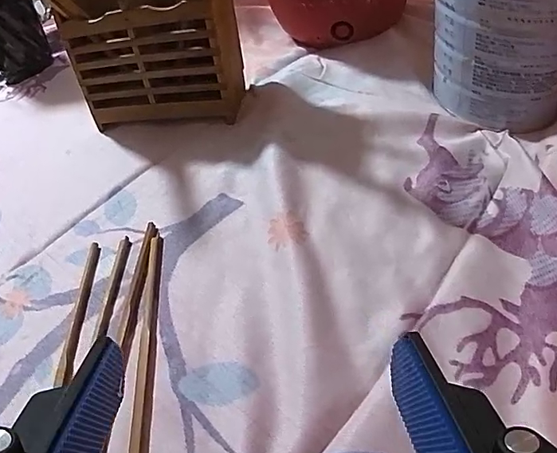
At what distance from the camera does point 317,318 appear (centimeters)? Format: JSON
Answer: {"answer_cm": 27.6}
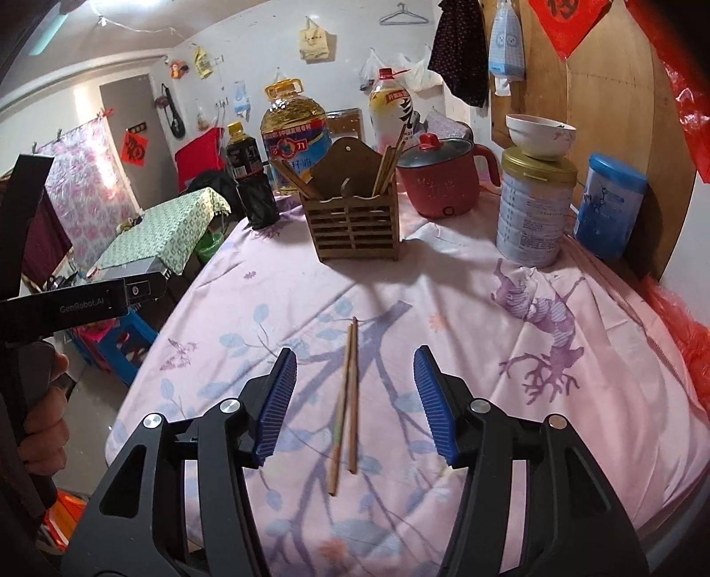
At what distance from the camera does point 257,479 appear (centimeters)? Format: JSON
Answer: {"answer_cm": 21.5}
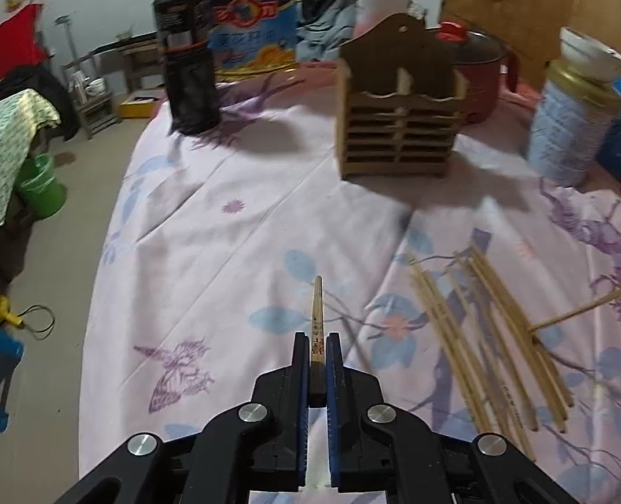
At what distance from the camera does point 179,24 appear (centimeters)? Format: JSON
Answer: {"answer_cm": 37.6}
